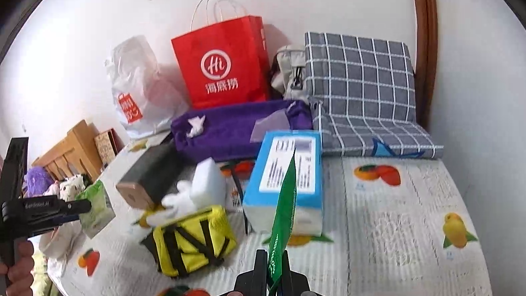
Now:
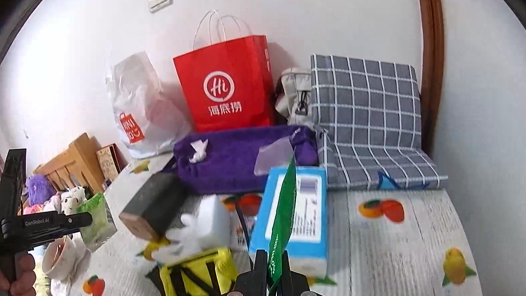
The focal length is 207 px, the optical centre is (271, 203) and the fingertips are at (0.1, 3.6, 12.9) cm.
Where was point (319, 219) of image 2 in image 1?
[314, 174]
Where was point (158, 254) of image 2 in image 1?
[152, 219]
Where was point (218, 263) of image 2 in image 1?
[212, 220]
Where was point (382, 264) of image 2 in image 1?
[380, 223]
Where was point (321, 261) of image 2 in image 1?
[316, 212]
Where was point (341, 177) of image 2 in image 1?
[336, 143]
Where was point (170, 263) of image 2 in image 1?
[163, 224]
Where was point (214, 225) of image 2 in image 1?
[209, 184]
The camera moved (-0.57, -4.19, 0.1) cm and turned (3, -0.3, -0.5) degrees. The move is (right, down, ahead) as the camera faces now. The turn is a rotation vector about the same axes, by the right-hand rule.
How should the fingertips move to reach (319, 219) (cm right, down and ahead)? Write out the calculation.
Same point in image 1: (314, 174)
Lens distortion: small
Without the rotation = (314, 174) rotated by (-3, 0.3, 0.5) degrees = (315, 185)
Shift in y = 185 − 219 = -34 px
Pixels from centre = 185 − 203 = -18 px
Depth = (focal length × move down − pixels from centre × move ahead) / shift = (207 × (-4.19) − (-18) × 0.1) / (-34) = (-867.33 − (-1.8)) / (-34) = -865.53 / (-34) = 25.5 cm
Right of the camera = (x − centre x) × depth / focal length = (319 − 271) × 25.5 / 207 = 5.9 cm
Down from the camera = (y − centre y) × depth / focal length = (219 − 203) × 25.5 / 207 = 2.0 cm
From the fingertips = (right, down, depth) − fingertips = (5.9, 2.0, 25.5) − (0.1, 3.6, 12.9) = (5.8, -1.6, 12.6) cm
Between the fingers? no
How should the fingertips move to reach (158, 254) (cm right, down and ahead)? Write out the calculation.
Same point in image 1: (152, 219)
Lens distortion: too large to triangulate
Estimated depth ≈ 27.7 cm
Right of the camera ≈ -17.5 cm
Down from the camera ≈ 7.8 cm
From the fingertips = (right, down, depth) − fingertips = (-17.5, 7.8, 27.7) − (0.1, 3.6, 12.9) = (-17.6, 4.2, 14.8) cm
Between the fingers? no
